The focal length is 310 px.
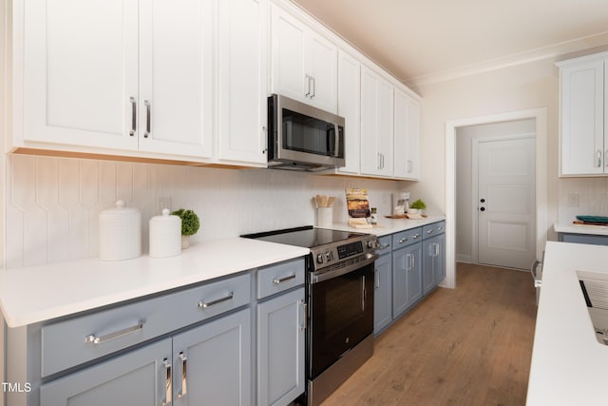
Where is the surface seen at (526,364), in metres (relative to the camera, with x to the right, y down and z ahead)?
(1.55, 1.12, 2.16)

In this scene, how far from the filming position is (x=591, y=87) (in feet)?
9.24

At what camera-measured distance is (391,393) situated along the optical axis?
1.90 metres

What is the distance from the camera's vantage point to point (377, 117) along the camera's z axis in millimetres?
3098

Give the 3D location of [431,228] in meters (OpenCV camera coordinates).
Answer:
(1.43, 0.29, 3.49)

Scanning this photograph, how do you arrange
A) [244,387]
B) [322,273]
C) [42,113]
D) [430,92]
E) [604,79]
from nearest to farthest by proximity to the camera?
[42,113] → [244,387] → [322,273] → [604,79] → [430,92]

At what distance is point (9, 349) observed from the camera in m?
1.21

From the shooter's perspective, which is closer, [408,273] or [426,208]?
[408,273]

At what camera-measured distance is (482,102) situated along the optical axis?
3.70 metres

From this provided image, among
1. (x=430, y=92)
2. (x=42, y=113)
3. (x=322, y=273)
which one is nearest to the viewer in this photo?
(x=42, y=113)

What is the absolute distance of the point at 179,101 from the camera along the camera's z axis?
4.83 ft

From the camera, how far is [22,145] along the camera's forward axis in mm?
1061

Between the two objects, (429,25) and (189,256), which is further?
(429,25)

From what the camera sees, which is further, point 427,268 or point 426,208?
point 426,208

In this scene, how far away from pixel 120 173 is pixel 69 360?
0.94 m

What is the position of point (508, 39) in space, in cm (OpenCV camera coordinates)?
(200, -160, 304)

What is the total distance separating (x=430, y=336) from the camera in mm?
2627

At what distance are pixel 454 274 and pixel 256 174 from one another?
118 inches

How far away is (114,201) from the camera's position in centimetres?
155

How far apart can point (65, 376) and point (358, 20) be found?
301 cm

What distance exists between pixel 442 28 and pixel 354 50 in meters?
0.87

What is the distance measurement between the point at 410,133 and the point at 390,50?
3.32 feet

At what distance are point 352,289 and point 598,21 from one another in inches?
128
